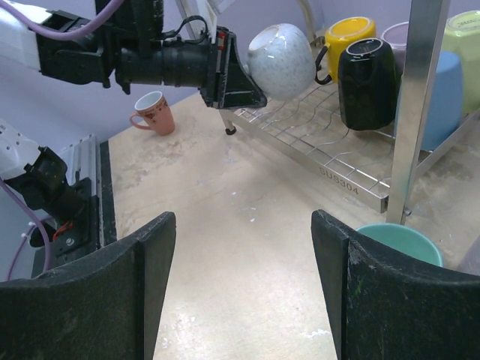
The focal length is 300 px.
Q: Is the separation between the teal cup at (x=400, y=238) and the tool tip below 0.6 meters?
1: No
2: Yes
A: 2: Yes
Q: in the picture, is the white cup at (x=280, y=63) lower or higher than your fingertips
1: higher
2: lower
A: 1: higher
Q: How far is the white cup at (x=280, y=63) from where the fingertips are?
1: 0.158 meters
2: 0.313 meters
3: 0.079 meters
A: 2: 0.313 meters
